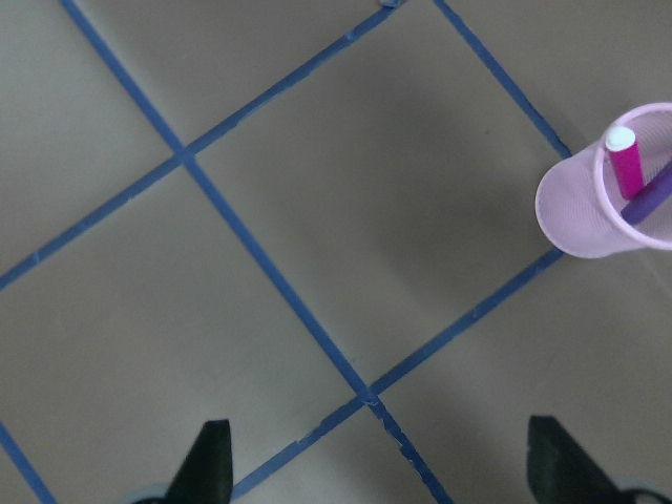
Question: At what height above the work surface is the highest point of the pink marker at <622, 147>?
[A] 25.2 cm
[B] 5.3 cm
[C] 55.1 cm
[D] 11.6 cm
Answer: [D] 11.6 cm

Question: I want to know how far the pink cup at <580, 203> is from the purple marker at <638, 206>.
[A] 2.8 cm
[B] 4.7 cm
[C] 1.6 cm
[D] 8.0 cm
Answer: [B] 4.7 cm

